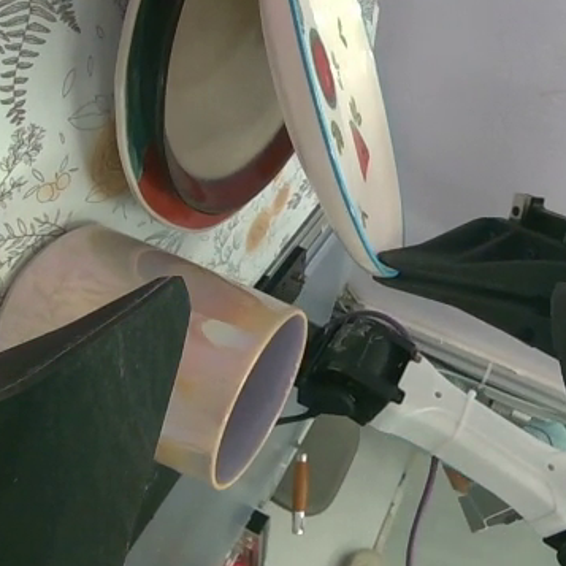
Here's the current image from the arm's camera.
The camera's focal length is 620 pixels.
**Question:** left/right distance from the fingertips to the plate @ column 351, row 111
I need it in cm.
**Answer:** Something like 1.1 cm left.

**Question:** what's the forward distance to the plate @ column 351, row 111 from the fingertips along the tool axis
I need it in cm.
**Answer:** Close to 16.6 cm.

